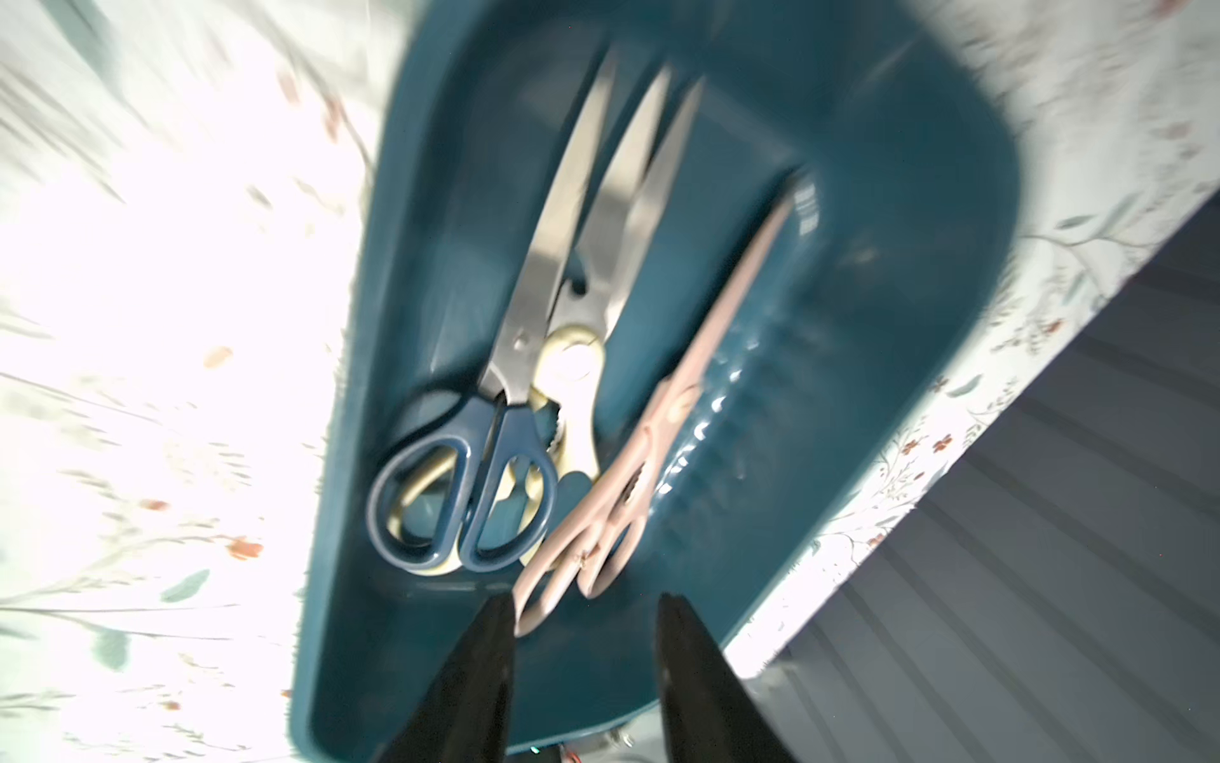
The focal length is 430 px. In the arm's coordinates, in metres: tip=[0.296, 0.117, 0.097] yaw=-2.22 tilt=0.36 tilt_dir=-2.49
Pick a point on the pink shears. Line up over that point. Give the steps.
Pink shears: at (666, 402)
Spot straight below the gripper: (528, 421)
Offset right in the image ≈ 0.057 m
Offset up in the image ≈ -0.008 m (measured parallel to the ground, though from here the point appears above the landing spot)
Image right, in the arm's axes = (cos(yaw), sin(yaw)) = (cos(-2.22), sin(-2.22)) = (-0.605, -0.797)
Image up, in the arm's axes = (-sin(yaw), cos(yaw)) = (0.797, -0.605)
Move = offset right * image right + offset up * image up = 0.057 * (-0.605, -0.797) + (-0.008) * (0.797, -0.605) = (-0.041, -0.041) m
Goal = tip + move = (0.296, 0.117) + (-0.041, -0.041) = (0.255, 0.076) m
Distance to move = sqrt((-0.041)^2 + (-0.041)^2) = 0.058 m
Already lined up (within 0.02 m)? 0.058 >= 0.02, so no
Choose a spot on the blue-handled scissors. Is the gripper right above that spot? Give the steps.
Blue-handled scissors: at (521, 331)
Spot straight below the gripper: (528, 421)
Offset right in the image ≈ 0.001 m
Offset up in the image ≈ 0.030 m
Image right, in the arm's axes = (cos(yaw), sin(yaw)) = (cos(-2.22), sin(-2.22)) = (-0.605, -0.797)
Image up, in the arm's axes = (-sin(yaw), cos(yaw)) = (0.797, -0.605)
Move = offset right * image right + offset up * image up = 0.001 * (-0.605, -0.797) + 0.030 * (0.797, -0.605) = (0.023, -0.019) m
Goal = tip + move = (0.296, 0.117) + (0.023, -0.019) = (0.319, 0.098) m
Distance to move = sqrt(0.023^2 + (-0.019)^2) = 0.030 m
Lined up (within 0.02 m)? 0.030 >= 0.02, so no
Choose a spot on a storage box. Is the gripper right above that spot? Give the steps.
Storage box: at (925, 198)
Spot straight below the gripper: (528, 421)
Offset right in the image ≈ 0.118 m
Offset up in the image ≈ 0.068 m
Image right, in the arm's axes = (cos(yaw), sin(yaw)) = (cos(-2.22), sin(-2.22)) = (-0.605, -0.797)
Image up, in the arm's axes = (-sin(yaw), cos(yaw)) = (0.797, -0.605)
Move = offset right * image right + offset up * image up = 0.118 * (-0.605, -0.797) + 0.068 * (0.797, -0.605) = (-0.017, -0.135) m
Goal = tip + move = (0.296, 0.117) + (-0.017, -0.135) = (0.279, -0.018) m
Distance to move = sqrt((-0.017)^2 + (-0.135)^2) = 0.136 m
Lined up (within 0.02 m)? 0.136 >= 0.02, so no
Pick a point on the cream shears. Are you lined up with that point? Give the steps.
Cream shears: at (574, 360)
Spot straight below the gripper: (528, 421)
Offset right in the image ≈ 0.019 m
Offset up in the image ≈ 0.016 m
Image right, in the arm's axes = (cos(yaw), sin(yaw)) = (cos(-2.22), sin(-2.22)) = (-0.605, -0.797)
Image up, in the arm's axes = (-sin(yaw), cos(yaw)) = (0.797, -0.605)
Move = offset right * image right + offset up * image up = 0.019 * (-0.605, -0.797) + 0.016 * (0.797, -0.605) = (0.001, -0.025) m
Goal = tip + move = (0.296, 0.117) + (0.001, -0.025) = (0.297, 0.092) m
Distance to move = sqrt(0.001^2 + (-0.025)^2) = 0.025 m
Lined up (within 0.02 m)? 0.025 >= 0.02, so no
